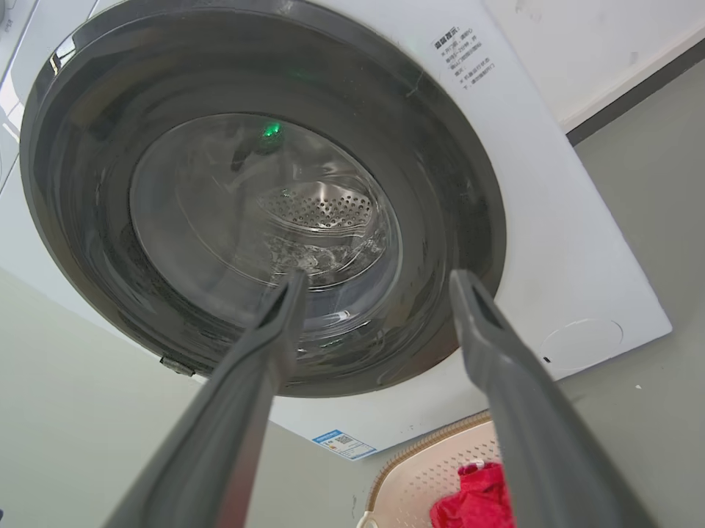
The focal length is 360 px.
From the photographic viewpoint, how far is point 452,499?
0.53m

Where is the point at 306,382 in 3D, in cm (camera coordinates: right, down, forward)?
(-6.5, 16.9, 52.5)

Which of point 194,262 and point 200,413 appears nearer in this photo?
point 200,413

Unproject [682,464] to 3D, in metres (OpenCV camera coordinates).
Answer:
(0.387, 0.237, 0.390)

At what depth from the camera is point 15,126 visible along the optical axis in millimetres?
381

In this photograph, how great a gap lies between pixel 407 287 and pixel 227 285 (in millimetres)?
250

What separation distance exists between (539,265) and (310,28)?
1.098ft

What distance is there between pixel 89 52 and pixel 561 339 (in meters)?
0.60

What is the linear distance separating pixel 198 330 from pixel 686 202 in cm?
80.6

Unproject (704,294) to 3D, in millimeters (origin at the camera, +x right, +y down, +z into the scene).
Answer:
(502, 44, 475)

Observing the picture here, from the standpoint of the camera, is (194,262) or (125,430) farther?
(125,430)

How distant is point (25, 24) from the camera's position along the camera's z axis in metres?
0.33

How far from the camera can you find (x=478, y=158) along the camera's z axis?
11.27 inches

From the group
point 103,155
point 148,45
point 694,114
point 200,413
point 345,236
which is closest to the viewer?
point 200,413

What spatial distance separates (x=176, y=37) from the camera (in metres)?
0.27

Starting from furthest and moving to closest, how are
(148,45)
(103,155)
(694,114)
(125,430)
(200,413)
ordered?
(125,430)
(694,114)
(103,155)
(148,45)
(200,413)

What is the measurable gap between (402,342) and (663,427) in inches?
13.74

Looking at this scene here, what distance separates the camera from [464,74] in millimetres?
292

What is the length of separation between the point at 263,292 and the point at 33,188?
271 millimetres

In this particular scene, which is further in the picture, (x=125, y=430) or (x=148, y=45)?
(x=125, y=430)

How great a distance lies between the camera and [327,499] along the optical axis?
0.78 m

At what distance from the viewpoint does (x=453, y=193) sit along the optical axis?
1.031ft

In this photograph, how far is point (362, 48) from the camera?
0.829 ft
